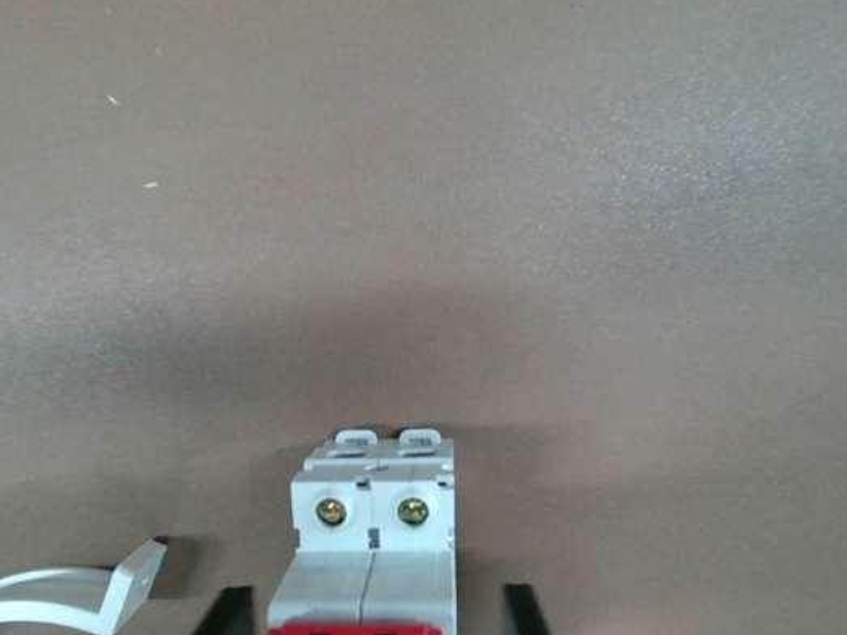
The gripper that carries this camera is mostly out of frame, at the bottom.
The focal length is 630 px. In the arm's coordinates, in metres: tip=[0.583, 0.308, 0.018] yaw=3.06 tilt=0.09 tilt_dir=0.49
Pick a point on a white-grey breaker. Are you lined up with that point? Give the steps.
White-grey breaker: at (371, 545)
Where the gripper would land: (377, 611)
Error right in the picture ≈ 0.003 m
Error up in the picture ≈ 0.029 m
Picture right, in the arm's axes = (cos(yaw), sin(yaw)) = (cos(3.06), sin(3.06)) = (-0.997, 0.082)
Picture up, in the arm's axes = (-sin(yaw), cos(yaw)) = (-0.082, -0.997)
Move = error right · picture right + error up · picture up = 0.003 · (-0.997, 0.082) + 0.029 · (-0.082, -0.997) = (-0.005, -0.029) m
Goal = tip + move = (0.583, 0.308) + (-0.005, -0.029) = (0.578, 0.279) m
Distance to move = √((-0.005)² + (-0.029)²) = 0.029 m
Lined up (within 0.02 m)? 0.029 ≥ 0.02, so no
